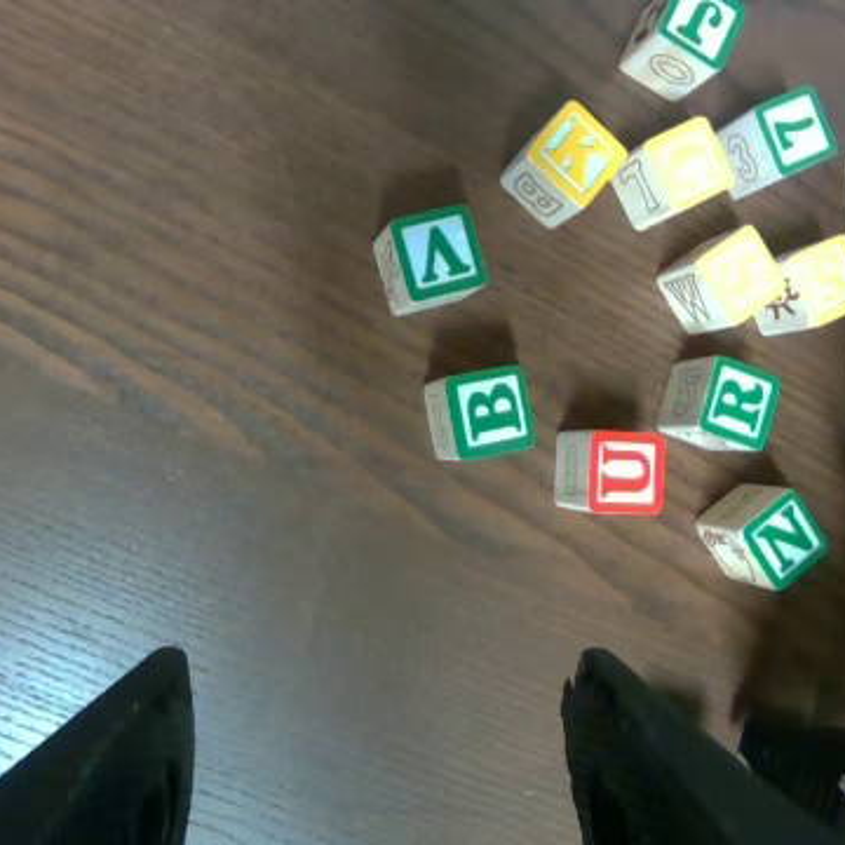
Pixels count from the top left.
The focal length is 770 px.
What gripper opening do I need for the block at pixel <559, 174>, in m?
0.040 meters.
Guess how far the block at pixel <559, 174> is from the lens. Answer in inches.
11.0 inches.
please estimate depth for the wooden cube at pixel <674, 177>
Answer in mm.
287 millimeters.
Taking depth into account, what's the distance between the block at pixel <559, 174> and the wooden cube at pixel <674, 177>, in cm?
4.6 centimeters.
